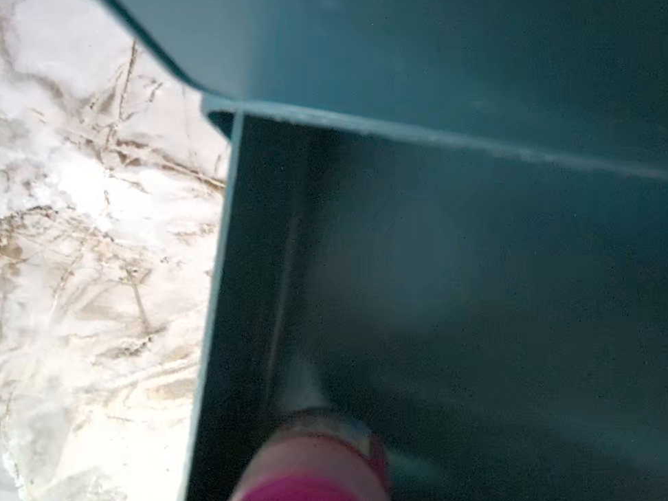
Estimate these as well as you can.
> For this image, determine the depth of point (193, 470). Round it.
Approximately 9cm.
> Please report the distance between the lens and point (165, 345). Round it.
Approximately 23cm.
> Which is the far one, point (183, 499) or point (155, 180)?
Point (155, 180).
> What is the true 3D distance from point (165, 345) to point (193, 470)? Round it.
Approximately 15cm.
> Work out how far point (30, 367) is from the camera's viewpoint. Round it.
Approximately 23cm.
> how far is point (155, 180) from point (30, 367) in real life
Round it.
Approximately 11cm.
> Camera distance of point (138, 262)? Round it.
Approximately 23cm.
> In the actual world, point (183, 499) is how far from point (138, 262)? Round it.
Approximately 16cm.
